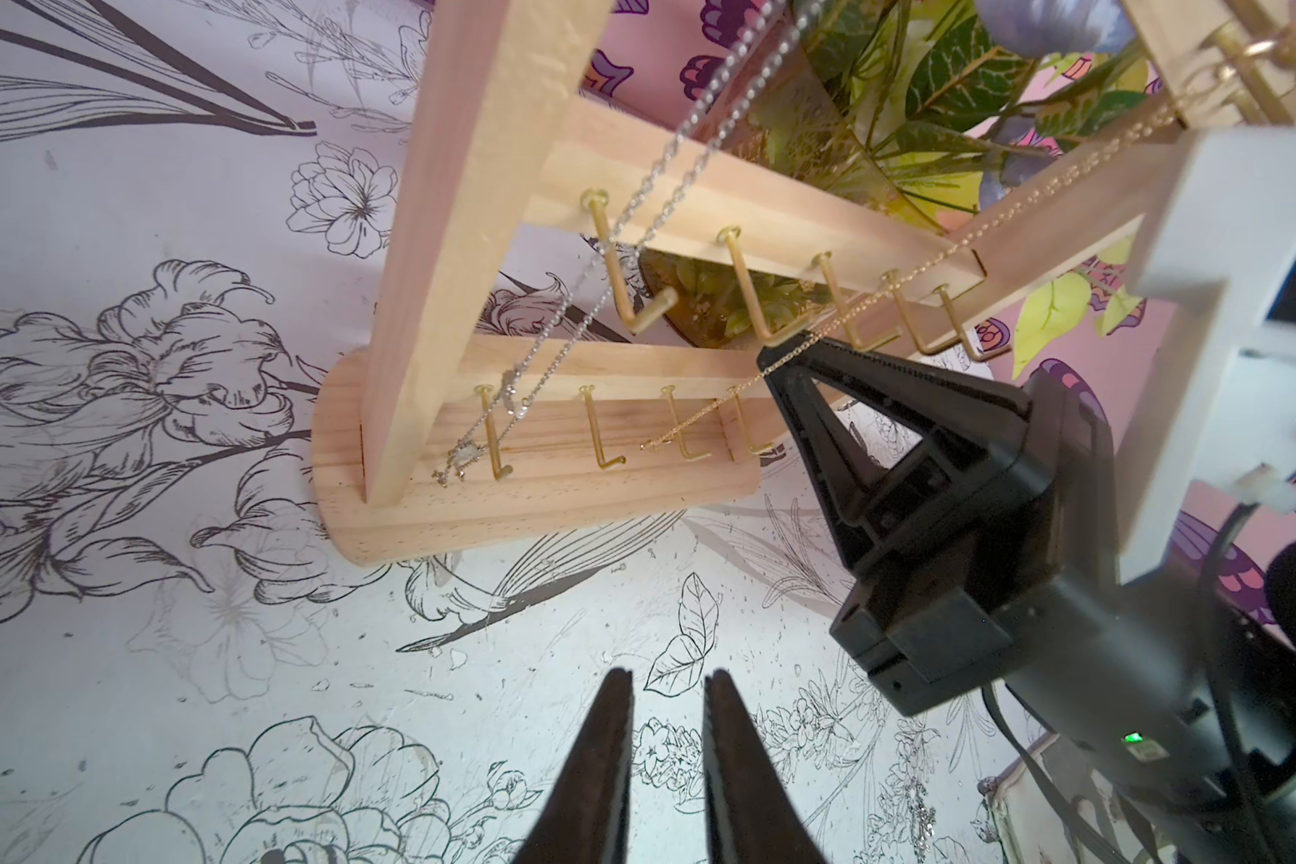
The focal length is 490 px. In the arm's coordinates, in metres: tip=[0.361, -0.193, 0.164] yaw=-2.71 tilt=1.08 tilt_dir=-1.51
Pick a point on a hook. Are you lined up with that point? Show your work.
Hook: pixel (596, 198)
Going straight down, the gripper lands at: (471, 699)
Gap right in the image ≈ -0.034 m, ignoring height (the point only appears right of the landing spot because of the viewpoint)
Gap up in the image ≈ 0.087 m
Image right, in the arm's axes = (cos(yaw), sin(yaw)) = (cos(-2.71), sin(-2.71)) = (-0.908, -0.418)
Image up, in the arm's axes = (-sin(yaw), cos(yaw)) = (0.418, -0.908)
Move = gap right * image right + gap up * image up = -0.034 * (-0.908, -0.418) + 0.087 * (0.418, -0.908) = (0.067, -0.065) m
Goal = tip + move = (0.361, -0.193) + (0.067, -0.065) = (0.428, -0.258) m
Length of the move = sqrt(0.067^2 + (-0.065)^2) = 0.093 m
Lined up (within 0.02 m)? 0.093 >= 0.02, so no
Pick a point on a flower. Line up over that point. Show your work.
Flower: pixel (341, 198)
Going straight down, the gripper lands at: (471, 699)
Gap right in the image ≈ -0.106 m
Gap up in the image ≈ 0.212 m
Image right, in the arm's axes = (cos(yaw), sin(yaw)) = (cos(-2.71), sin(-2.71)) = (-0.908, -0.418)
Image up, in the arm's axes = (-sin(yaw), cos(yaw)) = (0.418, -0.908)
Move = gap right * image right + gap up * image up = -0.106 * (-0.908, -0.418) + 0.212 * (0.418, -0.908) = (0.185, -0.148) m
Goal = tip + move = (0.361, -0.193) + (0.185, -0.148) = (0.546, -0.341) m
Length of the move = sqrt(0.185^2 + (-0.148)^2) = 0.237 m
Lined up already (within 0.02 m)? 0.237 >= 0.02, so no
